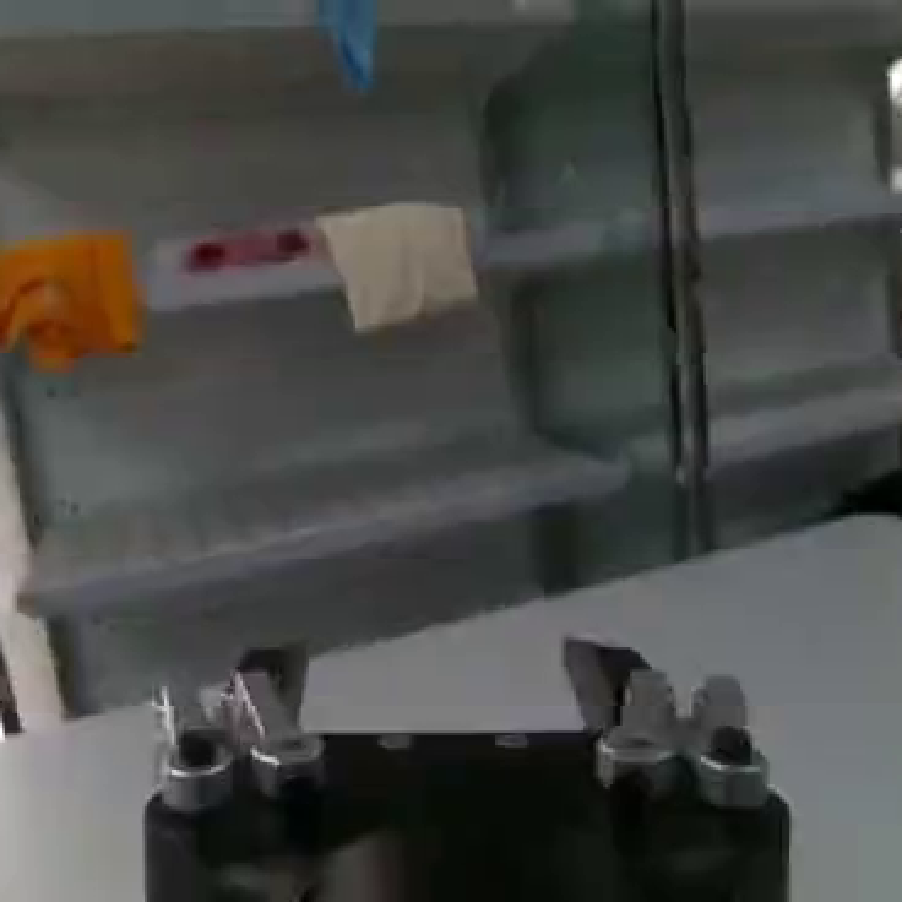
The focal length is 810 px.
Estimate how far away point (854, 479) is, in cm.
183.3
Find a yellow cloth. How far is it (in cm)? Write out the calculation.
Pixel: (57, 285)
Edges: (53, 241), (67, 365)
Span in pixels = sqrt((67 - 53)**2 + (365 - 241)**2) = 125 px
Actual span ~ 15.0 cm
Depth = focal length * actual span / span in pixels = 810 * 15.0 / 125 = 97.2 cm
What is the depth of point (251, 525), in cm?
118.7
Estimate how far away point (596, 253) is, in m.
1.243
